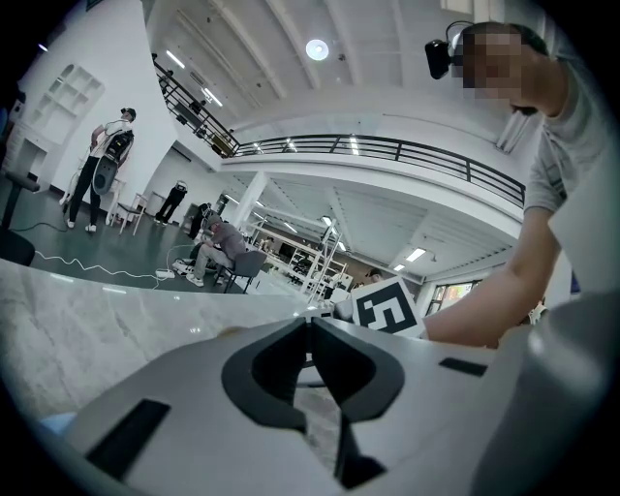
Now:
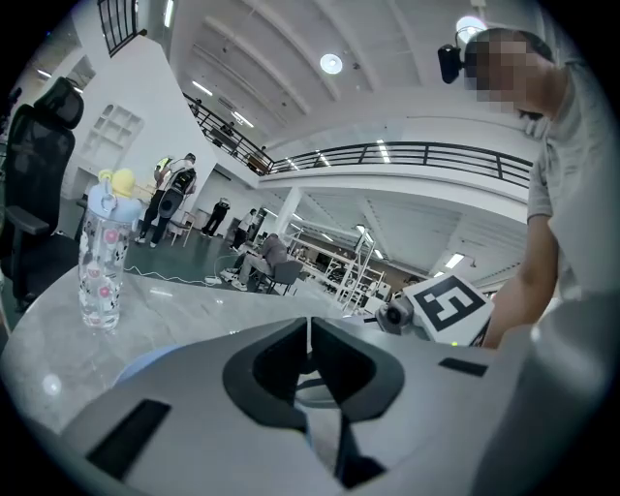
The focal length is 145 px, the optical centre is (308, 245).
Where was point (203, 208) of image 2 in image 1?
[158, 191]
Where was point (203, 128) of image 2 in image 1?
[168, 101]
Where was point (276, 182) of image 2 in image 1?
[240, 166]
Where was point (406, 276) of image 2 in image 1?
[367, 268]
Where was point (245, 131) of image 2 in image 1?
[213, 110]
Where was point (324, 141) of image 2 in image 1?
[295, 129]
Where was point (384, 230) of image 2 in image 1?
[349, 222]
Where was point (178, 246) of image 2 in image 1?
[128, 234]
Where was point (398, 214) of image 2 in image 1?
[364, 208]
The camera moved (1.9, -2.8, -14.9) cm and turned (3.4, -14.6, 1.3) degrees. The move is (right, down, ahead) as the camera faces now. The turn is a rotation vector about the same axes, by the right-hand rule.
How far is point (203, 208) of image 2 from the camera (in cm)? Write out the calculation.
In image 1: (158, 191)
Lens distortion: too large to triangulate
Depth ~ 471.0 cm
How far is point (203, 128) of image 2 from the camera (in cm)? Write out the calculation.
In image 1: (168, 101)
Lens distortion: too large to triangulate
Depth ~ 340.1 cm
